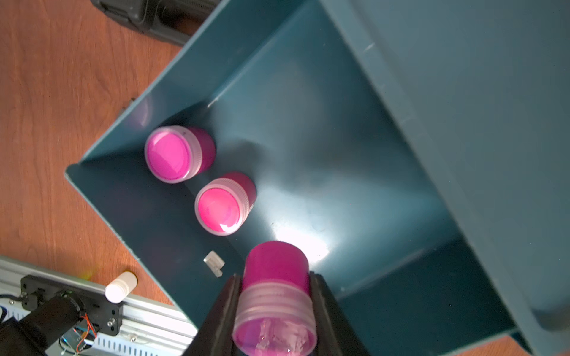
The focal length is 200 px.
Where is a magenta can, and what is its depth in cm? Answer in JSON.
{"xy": [274, 325], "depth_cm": 6.8}
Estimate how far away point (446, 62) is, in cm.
7.8
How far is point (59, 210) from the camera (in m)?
0.340
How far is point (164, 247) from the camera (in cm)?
18.0
